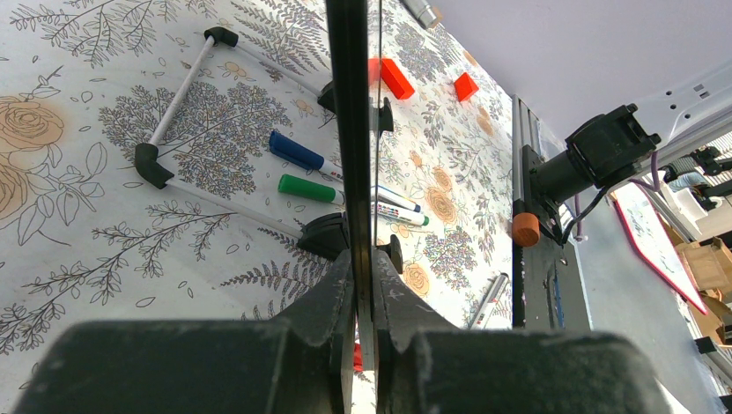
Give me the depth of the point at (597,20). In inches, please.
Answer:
26.9 in
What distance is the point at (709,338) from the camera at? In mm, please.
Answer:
699 mm
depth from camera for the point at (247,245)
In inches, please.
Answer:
8.5 in
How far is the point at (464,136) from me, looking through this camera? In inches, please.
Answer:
20.1 in
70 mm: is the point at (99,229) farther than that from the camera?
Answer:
yes
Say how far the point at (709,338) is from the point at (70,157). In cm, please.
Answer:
98.3 cm
